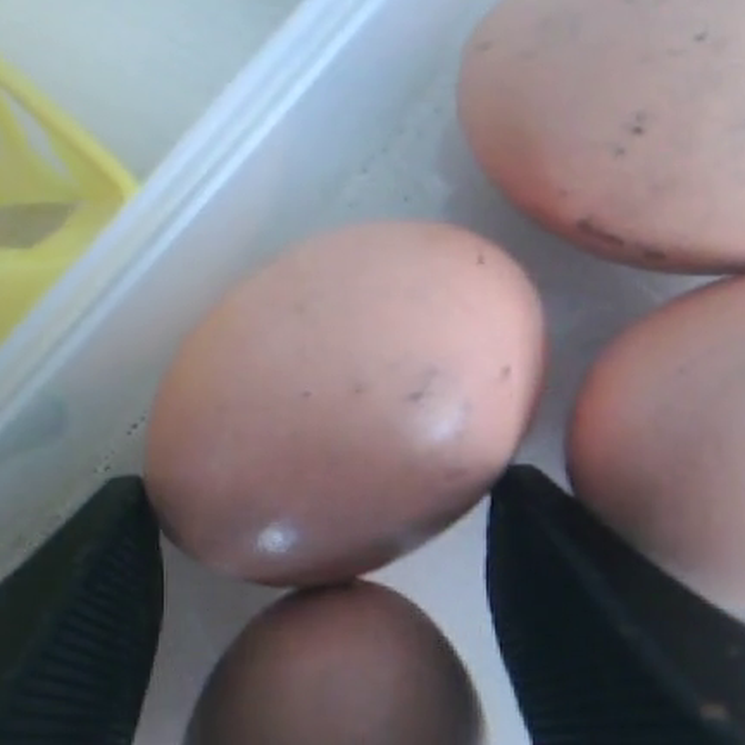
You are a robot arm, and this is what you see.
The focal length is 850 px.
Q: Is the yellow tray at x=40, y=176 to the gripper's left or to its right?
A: left
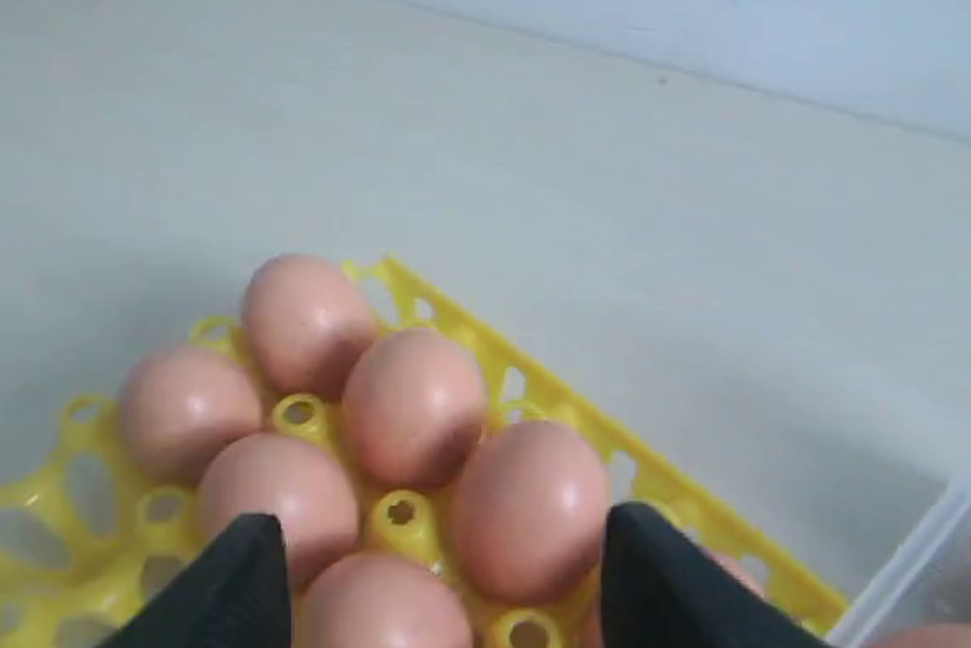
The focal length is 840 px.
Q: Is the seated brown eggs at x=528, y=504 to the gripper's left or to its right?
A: right
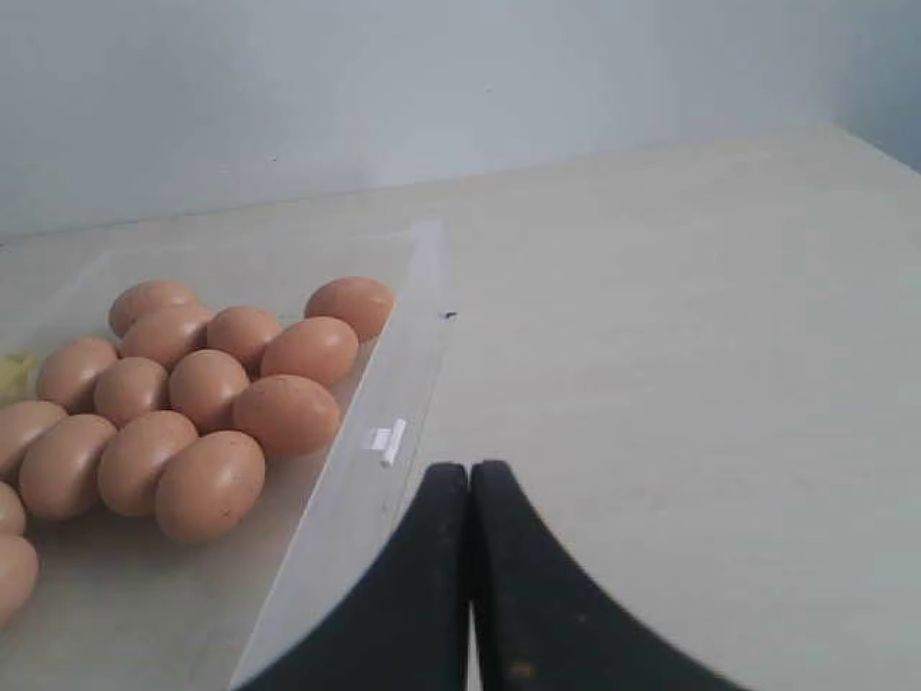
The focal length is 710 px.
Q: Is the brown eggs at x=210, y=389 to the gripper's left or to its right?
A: left
